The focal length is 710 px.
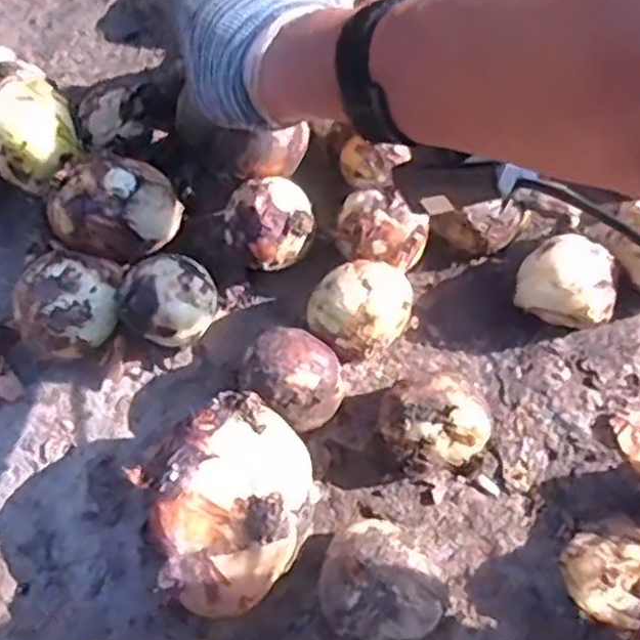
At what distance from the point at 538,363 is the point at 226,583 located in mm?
237

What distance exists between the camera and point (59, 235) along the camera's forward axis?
44.5 centimetres

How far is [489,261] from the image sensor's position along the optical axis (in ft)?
1.601

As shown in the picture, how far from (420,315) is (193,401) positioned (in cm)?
15.8

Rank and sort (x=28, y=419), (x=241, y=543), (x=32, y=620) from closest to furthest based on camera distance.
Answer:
(x=241, y=543)
(x=32, y=620)
(x=28, y=419)

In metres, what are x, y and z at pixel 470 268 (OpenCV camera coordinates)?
(0.103, -0.035, 0.487)

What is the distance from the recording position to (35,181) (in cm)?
46.6

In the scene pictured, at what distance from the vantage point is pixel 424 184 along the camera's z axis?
355mm

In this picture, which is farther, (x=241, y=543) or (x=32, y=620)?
(x=32, y=620)

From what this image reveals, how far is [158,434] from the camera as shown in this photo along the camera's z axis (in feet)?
1.463

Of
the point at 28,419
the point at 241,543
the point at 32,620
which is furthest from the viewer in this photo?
the point at 28,419

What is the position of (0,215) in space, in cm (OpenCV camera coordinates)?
(-22.9, -7.5, 51.3)

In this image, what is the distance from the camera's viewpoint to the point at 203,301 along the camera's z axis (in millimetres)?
433

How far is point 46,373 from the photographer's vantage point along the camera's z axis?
46.2 centimetres

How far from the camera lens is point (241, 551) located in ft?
1.211

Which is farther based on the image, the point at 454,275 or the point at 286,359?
the point at 454,275

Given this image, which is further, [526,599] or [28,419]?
[28,419]

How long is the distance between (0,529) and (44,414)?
0.074m

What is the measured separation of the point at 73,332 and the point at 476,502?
0.265m

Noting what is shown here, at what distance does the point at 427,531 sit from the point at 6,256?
34.6 centimetres

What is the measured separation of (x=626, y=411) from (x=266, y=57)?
30.2 centimetres

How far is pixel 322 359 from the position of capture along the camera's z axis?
409mm

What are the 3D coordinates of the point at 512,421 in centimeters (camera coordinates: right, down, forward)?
(12.1, 6.4, 44.9)
